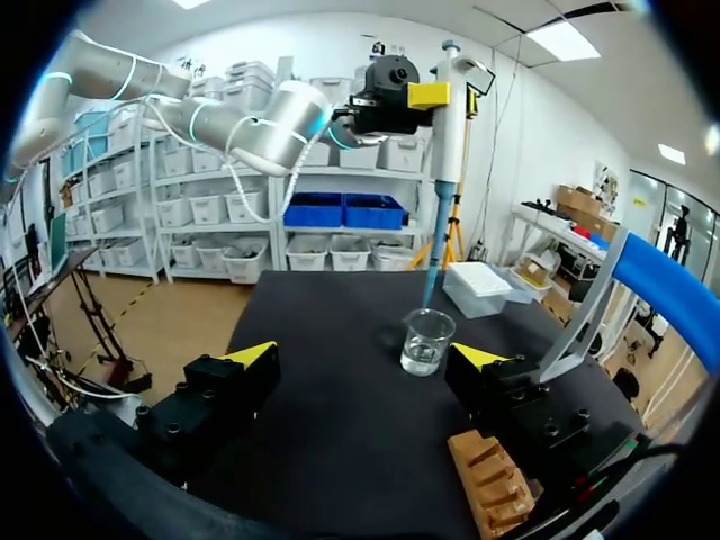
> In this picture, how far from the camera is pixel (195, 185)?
177.5 cm
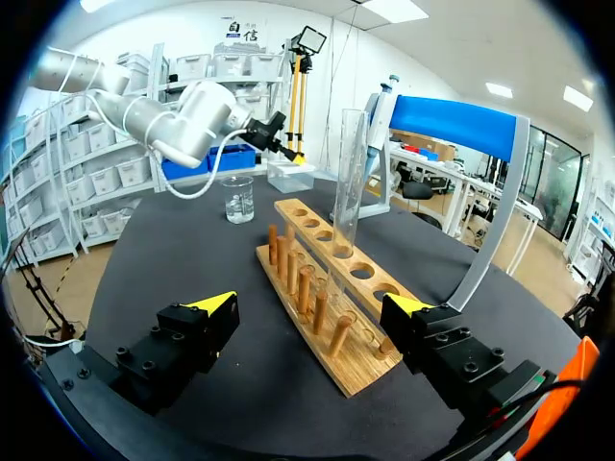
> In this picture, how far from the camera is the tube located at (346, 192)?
15.6 cm
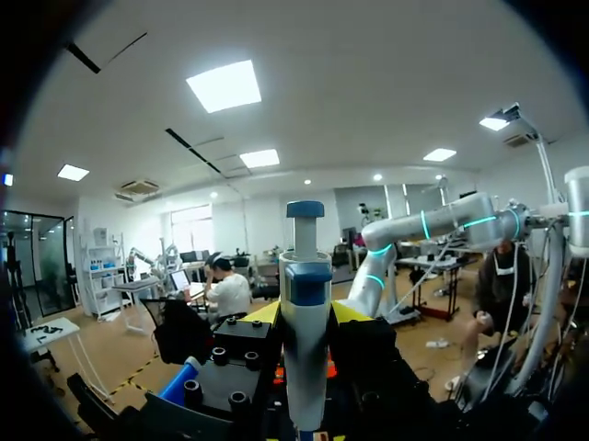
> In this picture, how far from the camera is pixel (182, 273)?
204.1 cm
